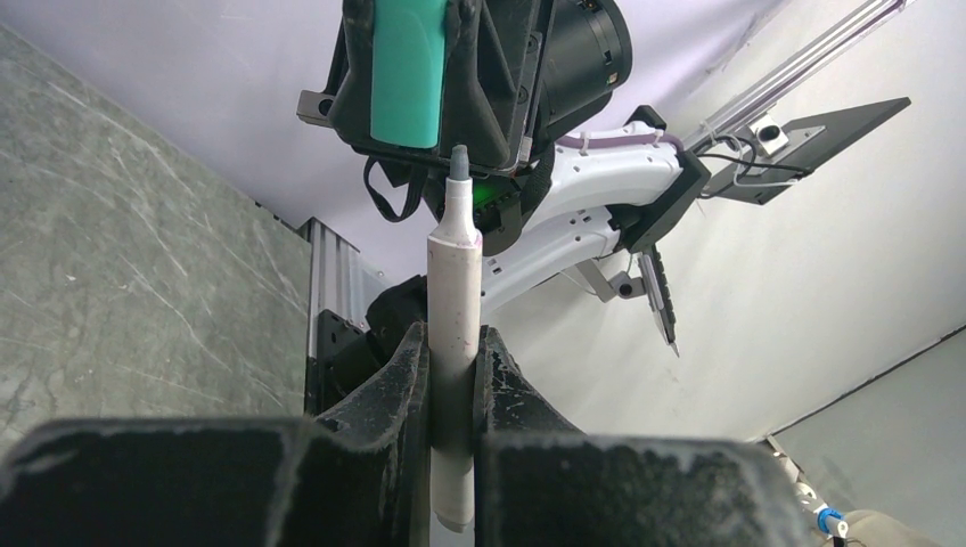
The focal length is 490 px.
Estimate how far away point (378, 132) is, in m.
0.093
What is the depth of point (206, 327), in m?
0.433
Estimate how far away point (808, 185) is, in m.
1.194
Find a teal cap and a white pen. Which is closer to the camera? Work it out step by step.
Teal cap: pixel (408, 70), depth ≈ 8.5 cm
White pen: pixel (453, 285), depth ≈ 10.7 cm
Compare the depths: 8.5 < 10.7
Closer: teal cap
